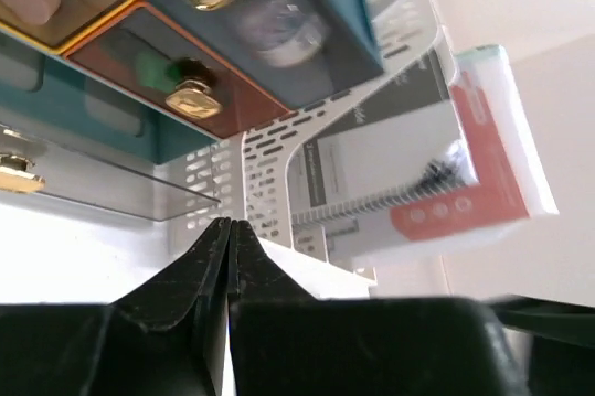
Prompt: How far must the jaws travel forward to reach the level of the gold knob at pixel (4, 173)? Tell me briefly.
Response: About 75 millimeters, forward only.

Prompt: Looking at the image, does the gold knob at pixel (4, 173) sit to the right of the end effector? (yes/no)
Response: no

